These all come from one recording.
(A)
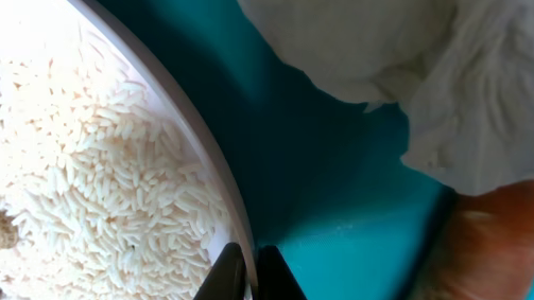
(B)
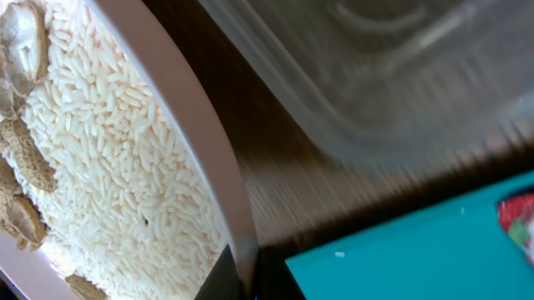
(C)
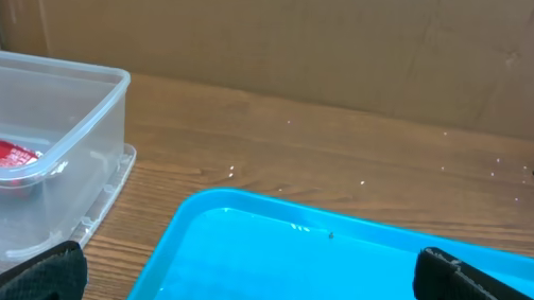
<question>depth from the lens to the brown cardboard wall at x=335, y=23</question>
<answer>54.8 centimeters.</answer>
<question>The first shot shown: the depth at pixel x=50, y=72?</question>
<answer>9.1 centimeters.</answer>
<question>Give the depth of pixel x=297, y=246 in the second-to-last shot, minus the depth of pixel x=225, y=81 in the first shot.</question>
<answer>13.7 centimeters.</answer>
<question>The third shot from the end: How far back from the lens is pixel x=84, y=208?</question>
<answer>10.5 centimeters.</answer>
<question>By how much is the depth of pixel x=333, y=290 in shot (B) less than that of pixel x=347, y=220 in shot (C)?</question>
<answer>11.9 centimeters.</answer>
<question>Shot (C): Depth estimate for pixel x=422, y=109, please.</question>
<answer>61.7 centimeters.</answer>
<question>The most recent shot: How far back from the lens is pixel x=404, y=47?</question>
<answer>56.1 centimeters.</answer>
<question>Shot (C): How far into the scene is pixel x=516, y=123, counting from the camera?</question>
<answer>61.7 centimeters.</answer>
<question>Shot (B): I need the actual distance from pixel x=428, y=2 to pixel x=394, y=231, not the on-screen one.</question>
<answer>11.8 centimeters.</answer>
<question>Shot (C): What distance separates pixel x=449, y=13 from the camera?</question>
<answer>52.8 centimeters.</answer>
